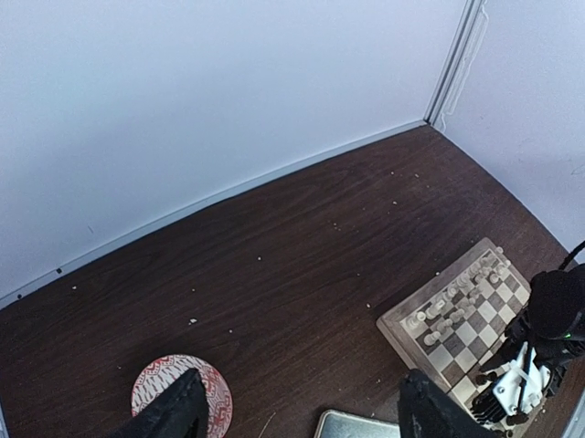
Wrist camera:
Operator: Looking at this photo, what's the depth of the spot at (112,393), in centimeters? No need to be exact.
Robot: 32 cm from the camera.
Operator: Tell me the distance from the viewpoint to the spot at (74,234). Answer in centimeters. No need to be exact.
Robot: 41 cm, roughly.
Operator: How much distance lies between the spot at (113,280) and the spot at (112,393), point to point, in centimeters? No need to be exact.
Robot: Roughly 17 cm in a straight line.
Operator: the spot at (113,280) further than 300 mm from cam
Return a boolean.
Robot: true
